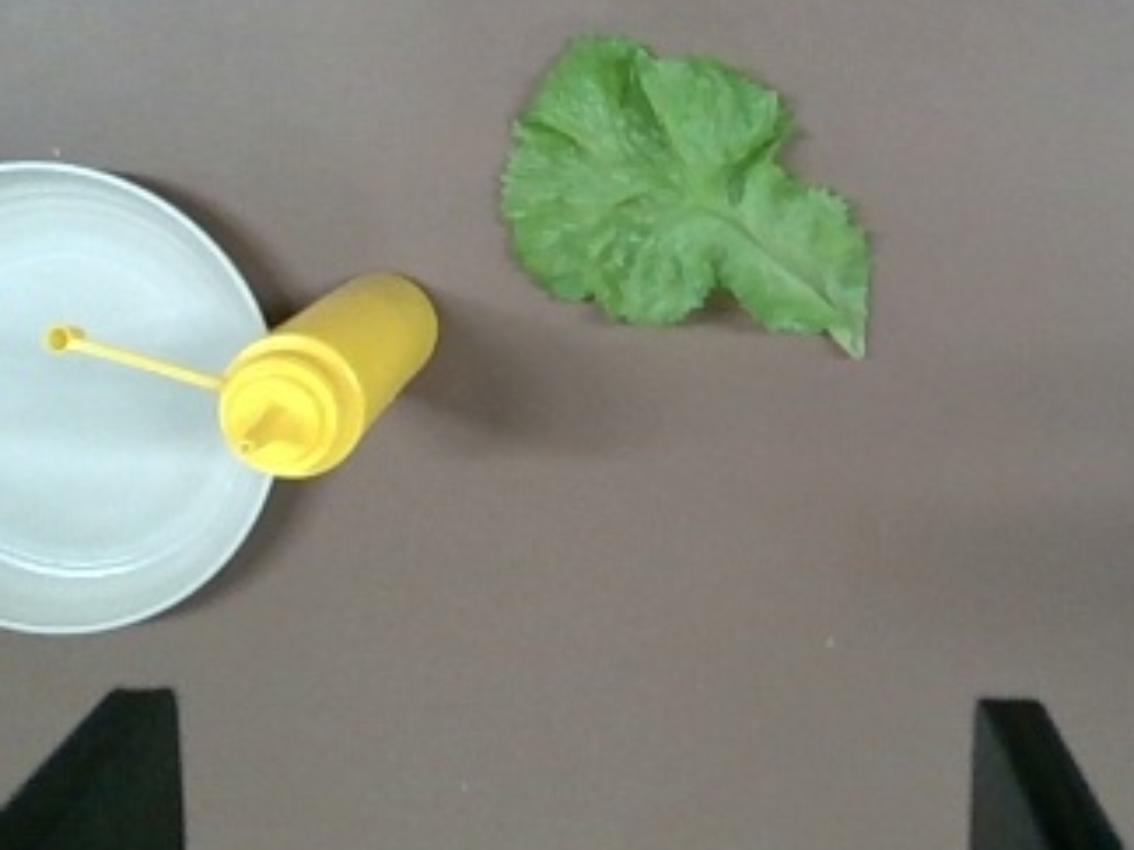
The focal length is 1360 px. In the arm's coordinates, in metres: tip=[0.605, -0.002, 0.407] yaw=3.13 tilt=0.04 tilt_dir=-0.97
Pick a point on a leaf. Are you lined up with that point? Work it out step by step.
Leaf: pixel (649, 197)
Going straight down, the gripper lands at: (664, 307)
Gap right in the image ≈ -0.006 m
Gap up in the image ≈ 0.044 m
Image right, in the arm's axes = (cos(yaw), sin(yaw)) = (cos(3.13), sin(3.13)) = (-1.000, 0.012)
Image up, in the arm's axes = (-sin(yaw), cos(yaw)) = (-0.012, -1.000)
Move = gap right · image right + gap up · image up = -0.006 · (-1.000, 0.012) + 0.044 · (-0.012, -1.000) = (0.005, -0.044) m
Target = tip + move = (0.605, -0.002) + (0.005, -0.044) = (0.610, -0.046) m
Distance to move = √(0.005² + (-0.044)²) = 0.044 m
Lined up (within 0.02 m)? 0.044 ≥ 0.02, so no
